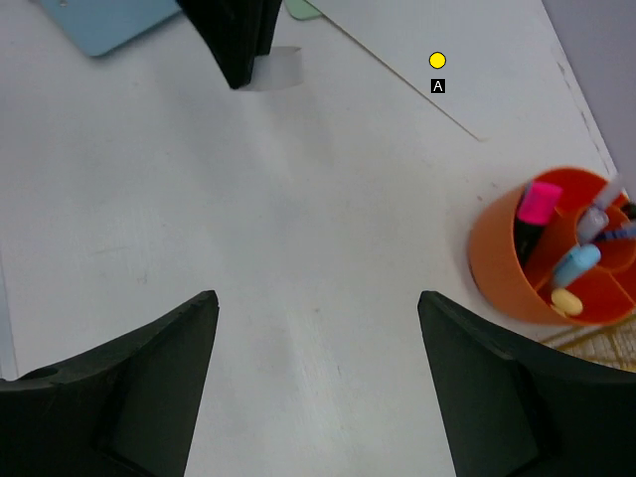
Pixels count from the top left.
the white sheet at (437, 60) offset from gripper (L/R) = Right by 15.0 cm
